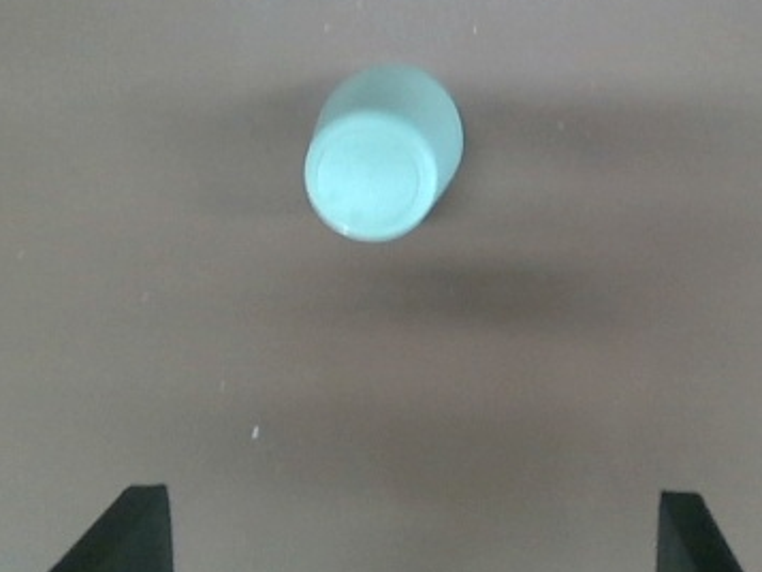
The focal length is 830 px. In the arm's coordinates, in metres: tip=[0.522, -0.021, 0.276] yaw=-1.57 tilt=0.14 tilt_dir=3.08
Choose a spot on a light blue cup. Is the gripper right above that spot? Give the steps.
Light blue cup: at (383, 159)
Spot straight below the gripper: (455, 187)
Offset right in the image ≈ -0.027 m
Offset up in the image ≈ 0.032 m
Image right, in the arm's axes = (cos(yaw), sin(yaw)) = (cos(-1.57), sin(-1.57)) = (0.001, -1.000)
Image up, in the arm's axes = (-sin(yaw), cos(yaw)) = (1.000, 0.001)
Move = offset right × image right + offset up × image up = -0.027 × (0.001, -1.000) + 0.032 × (1.000, 0.001) = (0.032, 0.027) m
Goal = tip + move = (0.522, -0.021) + (0.032, 0.027) = (0.554, 0.006) m
Distance to move = √(0.032² + 0.027²) = 0.042 m
Lined up (within 0.02 m)? 0.042 ≥ 0.02, so no
